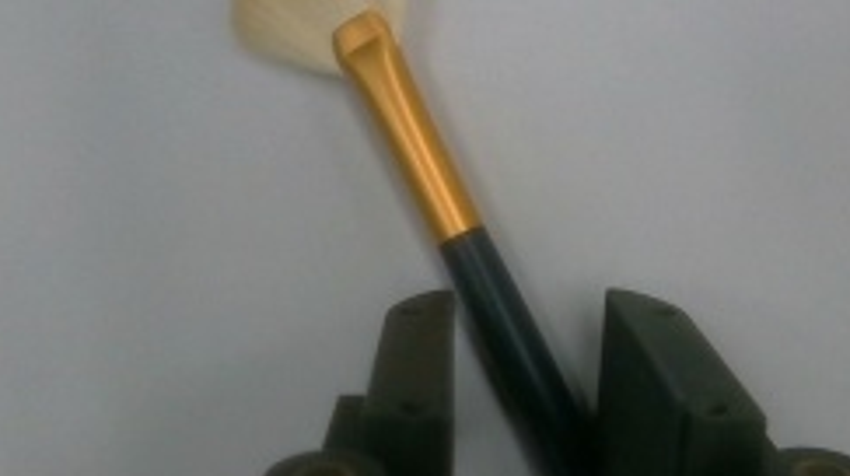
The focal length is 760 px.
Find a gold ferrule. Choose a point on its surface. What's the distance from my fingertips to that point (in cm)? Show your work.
Where the fingertips would meet: at (516, 349), depth: about 11.2 cm
Gold ferrule: at (369, 50), depth: about 11.2 cm
Ahead = object depth - fingertip depth = 11.2 - 11.2 = 0.0 cm
Right of the fingertips: about -2.2 cm
Down from the fingertips: about -4.4 cm
Distance = sqrt(ahead^2 + right^2 + down^2) = sqrt(0.0^2 + (-2.2)^2 + (-4.4)^2) = 4.9 cm
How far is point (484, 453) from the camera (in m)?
0.11
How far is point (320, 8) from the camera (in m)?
0.11
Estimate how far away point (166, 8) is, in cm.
11.8
